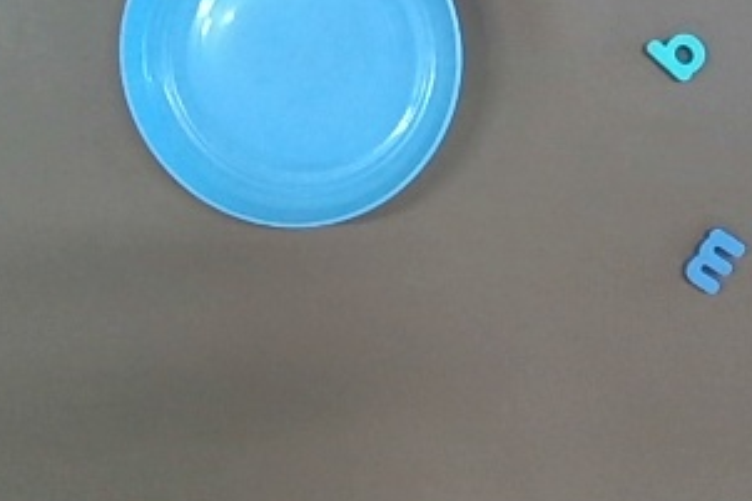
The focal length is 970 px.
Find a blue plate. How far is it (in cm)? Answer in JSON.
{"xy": [290, 28], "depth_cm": 57.2}
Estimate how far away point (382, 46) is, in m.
0.57
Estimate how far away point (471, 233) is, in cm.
59.1
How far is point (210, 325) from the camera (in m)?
0.60
